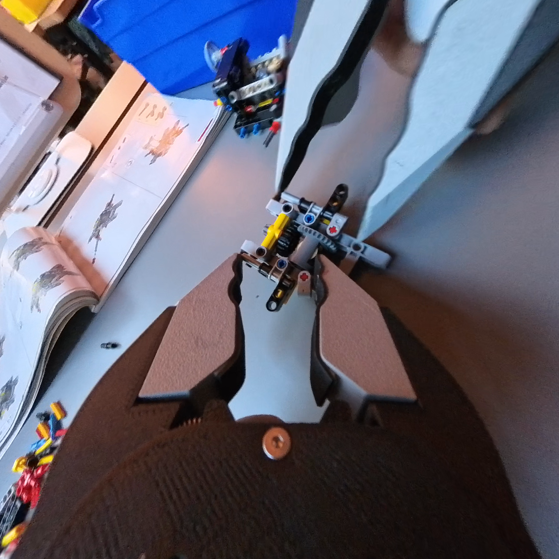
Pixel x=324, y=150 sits 7 in from the camera.
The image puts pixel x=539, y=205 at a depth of 5 in.
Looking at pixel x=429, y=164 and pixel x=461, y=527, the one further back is pixel x=429, y=164.
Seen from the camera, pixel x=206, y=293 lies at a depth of 4 in.
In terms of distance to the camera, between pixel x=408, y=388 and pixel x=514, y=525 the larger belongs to pixel x=408, y=388.
